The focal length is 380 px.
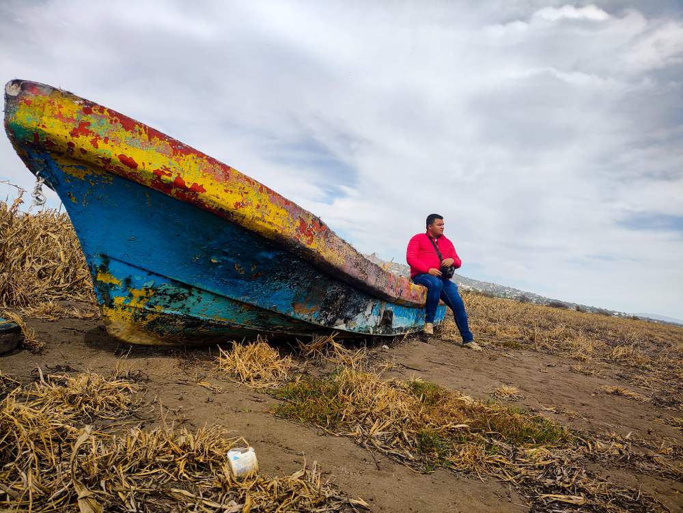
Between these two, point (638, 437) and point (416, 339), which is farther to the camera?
point (416, 339)

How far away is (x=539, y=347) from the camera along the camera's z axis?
6039mm

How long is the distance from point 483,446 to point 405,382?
2.87ft

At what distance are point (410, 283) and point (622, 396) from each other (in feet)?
7.78

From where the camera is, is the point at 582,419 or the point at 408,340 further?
the point at 408,340

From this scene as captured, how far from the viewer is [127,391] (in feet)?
6.57

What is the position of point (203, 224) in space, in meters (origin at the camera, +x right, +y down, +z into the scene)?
(-0.86, -0.20, 2.36)

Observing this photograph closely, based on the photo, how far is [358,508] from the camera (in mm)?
1391

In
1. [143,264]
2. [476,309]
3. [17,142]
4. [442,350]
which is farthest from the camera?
[476,309]

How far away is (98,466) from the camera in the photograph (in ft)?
4.29

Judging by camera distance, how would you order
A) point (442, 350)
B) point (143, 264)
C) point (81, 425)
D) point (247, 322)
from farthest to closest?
1. point (442, 350)
2. point (247, 322)
3. point (143, 264)
4. point (81, 425)

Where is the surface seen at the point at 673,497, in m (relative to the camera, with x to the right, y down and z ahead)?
(1.61, 1.17, 1.84)

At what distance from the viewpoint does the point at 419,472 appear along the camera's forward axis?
1724mm

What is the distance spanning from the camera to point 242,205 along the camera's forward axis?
92.9 inches

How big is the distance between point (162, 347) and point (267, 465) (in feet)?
5.52

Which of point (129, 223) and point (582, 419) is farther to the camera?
point (582, 419)

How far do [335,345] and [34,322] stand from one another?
259 centimetres

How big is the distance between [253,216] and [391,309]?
7.70ft

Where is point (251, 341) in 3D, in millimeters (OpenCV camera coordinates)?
(-741, 694, 3092)

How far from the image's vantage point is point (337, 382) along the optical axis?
2.48 metres

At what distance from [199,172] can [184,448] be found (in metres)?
1.48

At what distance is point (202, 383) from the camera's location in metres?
2.31

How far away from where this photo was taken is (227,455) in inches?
57.2
